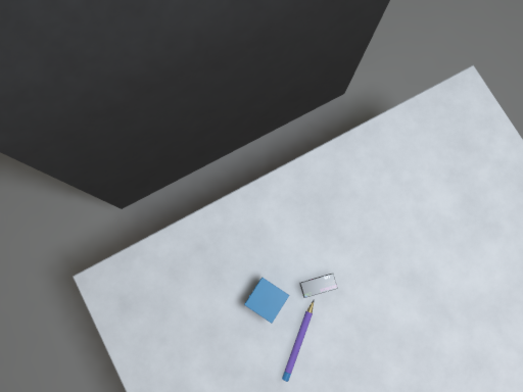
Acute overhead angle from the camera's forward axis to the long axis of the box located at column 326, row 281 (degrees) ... 71 degrees
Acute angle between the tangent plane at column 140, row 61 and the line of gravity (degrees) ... 0 degrees
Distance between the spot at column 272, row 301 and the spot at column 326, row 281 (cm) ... 10 cm
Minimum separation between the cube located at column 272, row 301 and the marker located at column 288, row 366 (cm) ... 4 cm
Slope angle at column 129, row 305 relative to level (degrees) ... 0 degrees
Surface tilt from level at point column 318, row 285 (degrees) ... 1 degree
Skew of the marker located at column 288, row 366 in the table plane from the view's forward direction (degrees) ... 18 degrees
